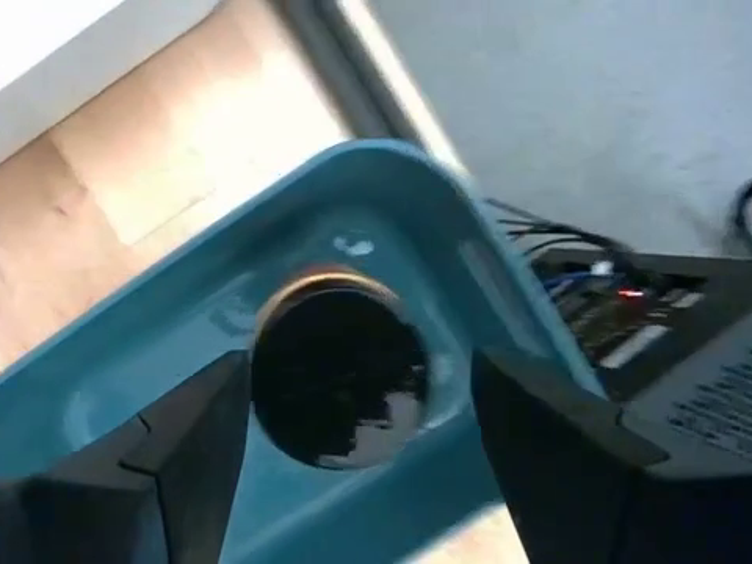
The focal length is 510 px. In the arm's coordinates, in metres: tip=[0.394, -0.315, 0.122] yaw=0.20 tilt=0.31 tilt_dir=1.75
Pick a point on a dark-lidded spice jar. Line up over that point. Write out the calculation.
Dark-lidded spice jar: at (339, 373)
Where the gripper would land: (351, 354)
Error right in the picture ≈ -0.003 m
Error up in the picture ≈ -0.005 m
Picture right, in the arm's axes = (cos(yaw), sin(yaw)) = (cos(0.20), sin(0.20)) = (0.980, 0.199)
Picture up, in the arm's axes = (-sin(yaw), cos(yaw)) = (-0.199, 0.980)
Move = error right × picture right + error up × picture up = -0.003 × (0.980, 0.199) + (-0.005) × (-0.199, 0.980) = (-0.002, -0.005) m
Goal = tip + move = (0.394, -0.315) + (-0.002, -0.005) = (0.392, -0.320) m
Distance to move = √((-0.002)² + (-0.005)²) = 0.005 m
Lined up before moving (within 0.02 m)? 0.005 < 0.02, so yes
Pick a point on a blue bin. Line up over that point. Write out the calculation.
Blue bin: at (10, 423)
Where the gripper would land: (351, 354)
Error right in the picture ≈ -0.124 m
Error up in the picture ≈ -0.038 m
Picture right, in the arm's axes = (cos(yaw), sin(yaw)) = (cos(0.20), sin(0.20)) = (0.980, 0.199)
Picture up, in the arm's axes = (-sin(yaw), cos(yaw)) = (-0.199, 0.980)
Move = error right × picture right + error up × picture up = -0.124 × (0.980, 0.199) + (-0.038) × (-0.199, 0.980) = (-0.114, -0.062) m
Goal = tip + move = (0.394, -0.315) + (-0.114, -0.062) = (0.280, -0.377) m
Distance to move = √((-0.114)² + (-0.062)²) = 0.130 m
Lined up before moving (within 0.02 m)? 0.130 ≥ 0.02, so no
